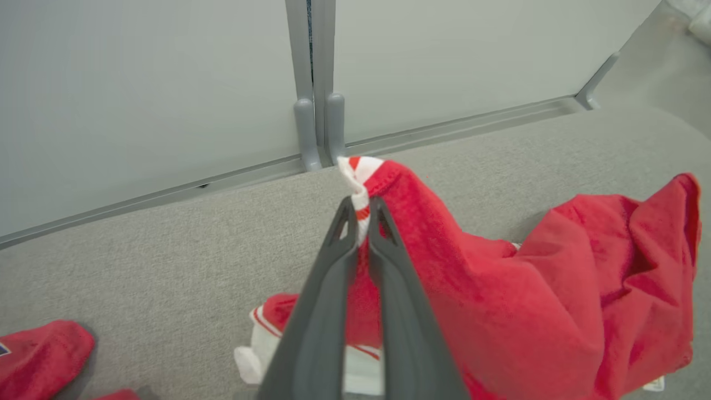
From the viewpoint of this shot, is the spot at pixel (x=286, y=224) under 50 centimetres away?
yes
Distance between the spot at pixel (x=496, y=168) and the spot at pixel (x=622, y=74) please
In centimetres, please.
98.2 centimetres
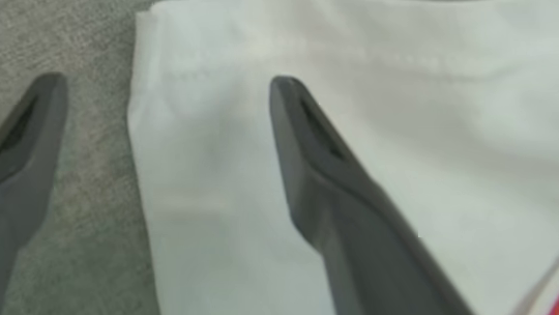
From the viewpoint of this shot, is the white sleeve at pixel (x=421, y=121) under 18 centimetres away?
yes
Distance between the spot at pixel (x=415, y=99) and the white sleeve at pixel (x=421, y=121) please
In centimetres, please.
0.5 centimetres
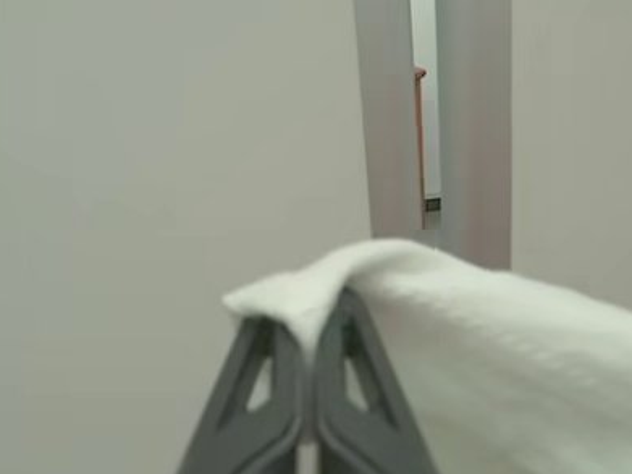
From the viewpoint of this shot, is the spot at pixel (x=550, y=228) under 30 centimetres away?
no
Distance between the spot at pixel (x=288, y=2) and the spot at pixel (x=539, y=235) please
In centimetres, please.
18.9 centimetres
